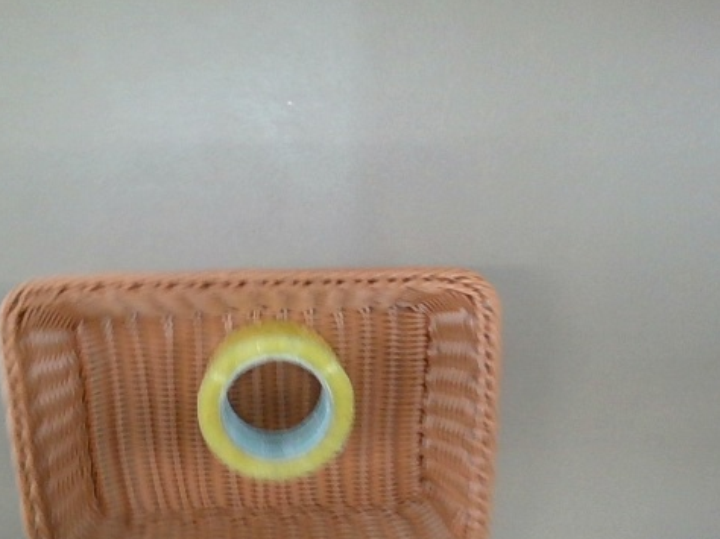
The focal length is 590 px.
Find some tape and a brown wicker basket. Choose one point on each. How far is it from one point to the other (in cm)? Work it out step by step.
Tape: pixel (257, 453), depth ~ 43.6 cm
Brown wicker basket: pixel (105, 354), depth ~ 46.0 cm
Difference across the image ~ 14.0 cm
Depth difference = 46.0 - 43.6 = 2.4 cm
Distance = sqrt(difference across the image**2 + depth difference**2) = sqrt(14.0**2 + 2.4**2) = 14.2 cm
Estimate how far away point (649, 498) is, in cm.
52.3
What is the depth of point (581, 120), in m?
0.439
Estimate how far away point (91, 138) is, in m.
0.424
